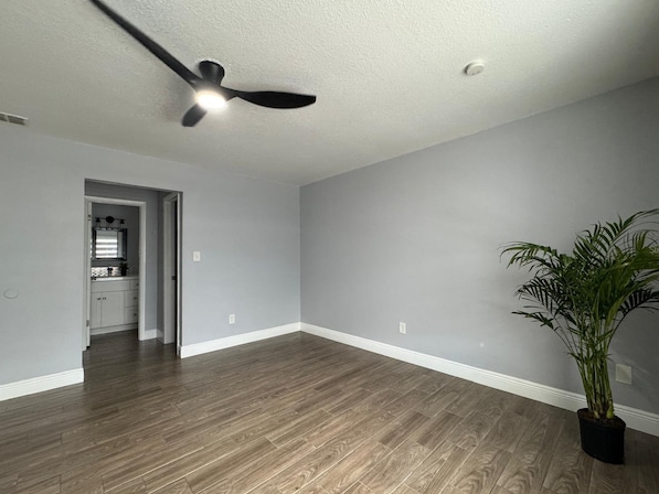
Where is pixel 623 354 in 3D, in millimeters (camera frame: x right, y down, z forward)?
(2125, 778, 1979)

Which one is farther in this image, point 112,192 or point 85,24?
point 112,192

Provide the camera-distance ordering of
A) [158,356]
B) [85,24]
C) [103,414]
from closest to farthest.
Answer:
[85,24] → [103,414] → [158,356]

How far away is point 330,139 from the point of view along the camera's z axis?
291 centimetres

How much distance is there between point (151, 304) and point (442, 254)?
172 inches

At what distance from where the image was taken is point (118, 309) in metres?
4.77

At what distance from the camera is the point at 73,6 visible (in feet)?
4.49

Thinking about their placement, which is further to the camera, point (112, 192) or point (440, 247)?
point (112, 192)

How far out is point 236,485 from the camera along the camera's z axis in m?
1.58

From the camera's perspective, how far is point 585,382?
1777 millimetres

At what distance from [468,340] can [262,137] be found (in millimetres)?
2881

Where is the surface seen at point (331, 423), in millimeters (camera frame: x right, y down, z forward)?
(21, 1343, 2140)

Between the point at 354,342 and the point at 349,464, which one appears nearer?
the point at 349,464

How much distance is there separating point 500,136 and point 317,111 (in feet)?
5.64

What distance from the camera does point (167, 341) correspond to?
167 inches

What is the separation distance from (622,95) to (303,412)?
3.41m

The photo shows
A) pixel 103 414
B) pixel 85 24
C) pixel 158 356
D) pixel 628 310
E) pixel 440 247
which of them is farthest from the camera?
pixel 158 356

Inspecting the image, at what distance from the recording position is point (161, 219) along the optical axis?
14.6 feet

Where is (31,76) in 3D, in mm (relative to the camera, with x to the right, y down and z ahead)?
(-1910, -1095, 1893)

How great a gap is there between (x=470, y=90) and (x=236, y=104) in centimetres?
174

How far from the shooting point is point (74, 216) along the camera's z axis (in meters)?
2.95

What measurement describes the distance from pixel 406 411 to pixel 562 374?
129 centimetres

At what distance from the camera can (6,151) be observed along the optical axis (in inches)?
105
